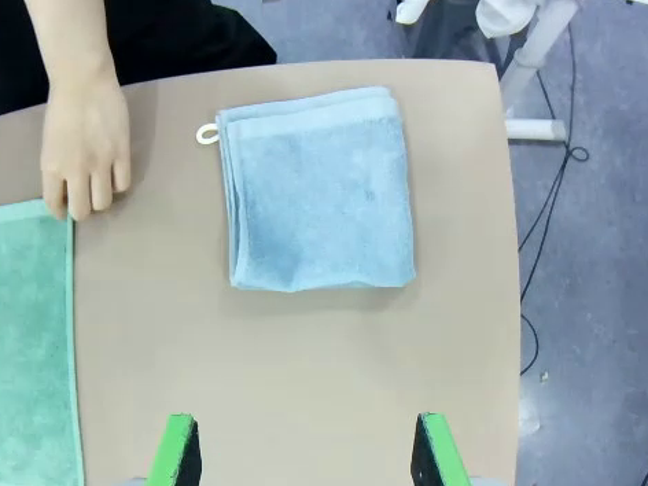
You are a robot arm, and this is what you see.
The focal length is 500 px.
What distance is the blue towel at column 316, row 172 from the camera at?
17.1 in
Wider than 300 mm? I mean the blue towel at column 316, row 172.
no
